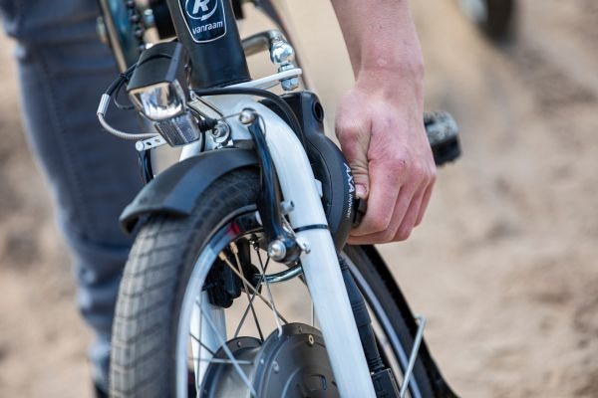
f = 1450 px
Estimate the camera's range to the black plastic cover near (x=326, y=165). Roughly is fine. 117 cm
How far does the bicycle lamp lie from the point of view of this shot? Roughly is fine. 106 cm
How far is the black plastic cover near (x=326, y=165) from the bicycle lamp near (x=164, y=93)? Roughly is fine. 17 cm
